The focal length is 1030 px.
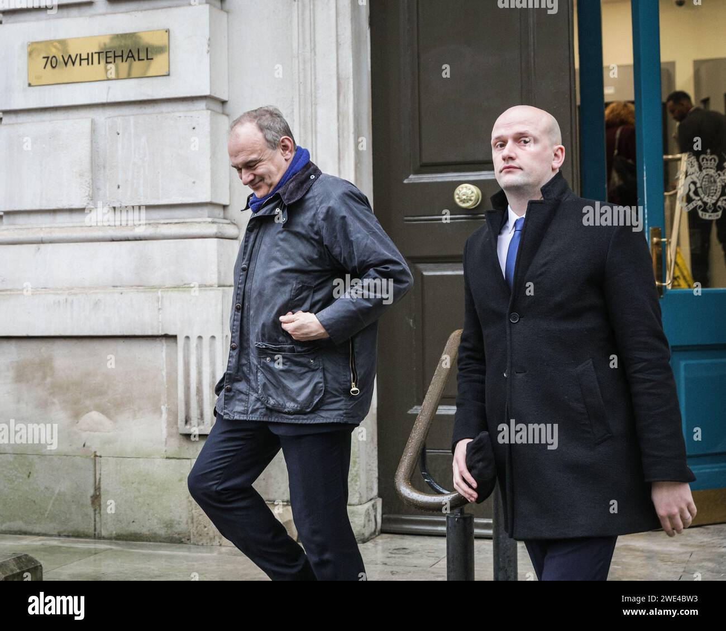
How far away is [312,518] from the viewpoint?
3.32 m

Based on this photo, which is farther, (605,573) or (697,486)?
(697,486)

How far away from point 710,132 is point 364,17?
85.3 inches

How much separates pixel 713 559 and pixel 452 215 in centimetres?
212

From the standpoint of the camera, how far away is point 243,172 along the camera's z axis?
3537 millimetres

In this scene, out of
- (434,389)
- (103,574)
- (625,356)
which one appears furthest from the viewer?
(103,574)

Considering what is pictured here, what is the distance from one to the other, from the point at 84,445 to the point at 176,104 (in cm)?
190

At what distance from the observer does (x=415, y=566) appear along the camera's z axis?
486 centimetres

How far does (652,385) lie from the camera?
2404mm

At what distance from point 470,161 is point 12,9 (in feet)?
8.95

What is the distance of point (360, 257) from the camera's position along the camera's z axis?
3342 mm

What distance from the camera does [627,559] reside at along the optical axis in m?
4.87

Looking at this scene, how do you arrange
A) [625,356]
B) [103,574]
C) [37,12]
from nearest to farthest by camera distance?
[625,356]
[103,574]
[37,12]

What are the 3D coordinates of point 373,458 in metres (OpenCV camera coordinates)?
(0.05, 0.76, 5.45)

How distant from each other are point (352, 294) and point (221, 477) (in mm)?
776

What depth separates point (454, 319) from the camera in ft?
17.6

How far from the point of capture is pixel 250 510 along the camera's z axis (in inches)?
137

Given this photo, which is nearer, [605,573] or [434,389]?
[605,573]

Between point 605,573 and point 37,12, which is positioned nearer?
point 605,573

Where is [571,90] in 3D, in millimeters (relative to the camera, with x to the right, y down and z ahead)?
(1058, -1146, 5223)

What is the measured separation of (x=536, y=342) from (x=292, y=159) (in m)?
1.38

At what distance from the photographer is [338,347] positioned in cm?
338

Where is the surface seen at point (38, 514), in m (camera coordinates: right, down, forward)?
(-1.76, 1.08, 5.58)
